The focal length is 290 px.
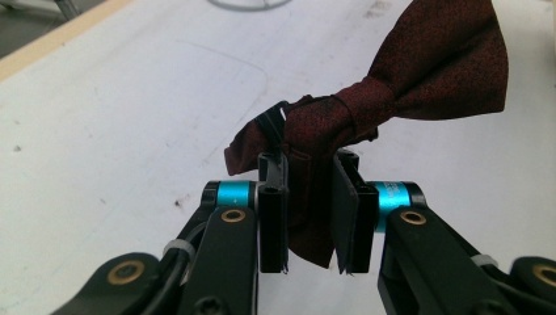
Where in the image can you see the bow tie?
(367, 112)

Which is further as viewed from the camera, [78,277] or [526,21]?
[526,21]

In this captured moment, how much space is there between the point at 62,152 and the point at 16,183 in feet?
0.12

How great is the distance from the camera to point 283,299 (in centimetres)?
18.0

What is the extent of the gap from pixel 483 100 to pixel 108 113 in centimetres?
28.9

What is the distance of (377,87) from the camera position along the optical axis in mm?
95

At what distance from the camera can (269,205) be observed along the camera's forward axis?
7.7 cm

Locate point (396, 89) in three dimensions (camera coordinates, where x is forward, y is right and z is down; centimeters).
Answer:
(9.3, 3.9, -2.2)

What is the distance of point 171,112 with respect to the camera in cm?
26.9

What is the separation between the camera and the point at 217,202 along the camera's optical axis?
0.08m

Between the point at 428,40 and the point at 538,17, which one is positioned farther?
the point at 538,17

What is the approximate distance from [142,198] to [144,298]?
0.19 meters

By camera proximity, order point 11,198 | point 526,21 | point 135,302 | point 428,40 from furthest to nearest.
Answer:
point 526,21 → point 11,198 → point 428,40 → point 135,302

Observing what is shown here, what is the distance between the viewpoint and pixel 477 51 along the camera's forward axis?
8.5cm

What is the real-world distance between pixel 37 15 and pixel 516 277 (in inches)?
85.29

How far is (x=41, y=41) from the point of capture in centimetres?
35.9

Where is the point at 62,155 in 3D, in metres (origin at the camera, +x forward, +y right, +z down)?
(0.241, -0.184, -0.002)

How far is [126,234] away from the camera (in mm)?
203
